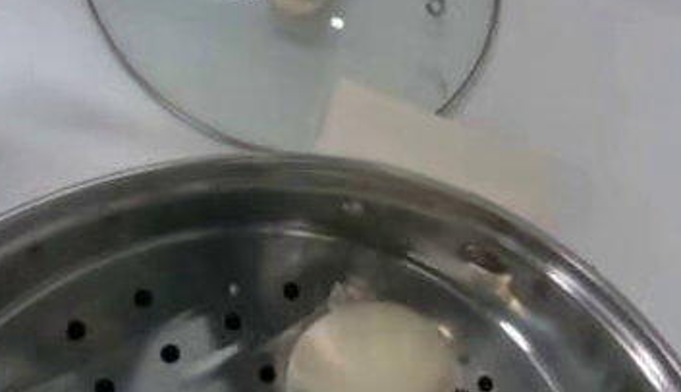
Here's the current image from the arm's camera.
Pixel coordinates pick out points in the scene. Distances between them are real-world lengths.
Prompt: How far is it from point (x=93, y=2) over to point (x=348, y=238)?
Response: The 3D distance between point (x=93, y=2) and point (x=348, y=238) comes to 28 centimetres.

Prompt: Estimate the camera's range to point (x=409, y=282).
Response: As far as I can tell, point (x=409, y=282) is 25 centimetres from the camera.

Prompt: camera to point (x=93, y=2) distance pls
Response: Point (x=93, y=2) has a depth from the camera of 41 centimetres.

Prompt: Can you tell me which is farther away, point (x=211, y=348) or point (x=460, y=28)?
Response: Of point (x=211, y=348) and point (x=460, y=28), the one with the larger depth is point (x=460, y=28).

